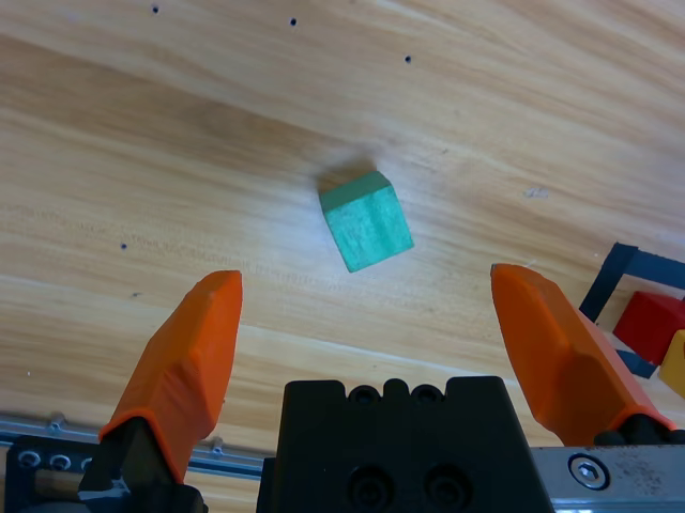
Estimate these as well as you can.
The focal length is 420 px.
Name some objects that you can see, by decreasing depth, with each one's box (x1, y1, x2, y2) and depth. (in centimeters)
- red cube: [613, 292, 685, 366], 30.4 cm
- yellow cube: [658, 329, 685, 399], 28.3 cm
- green cube: [320, 171, 413, 273], 23.1 cm

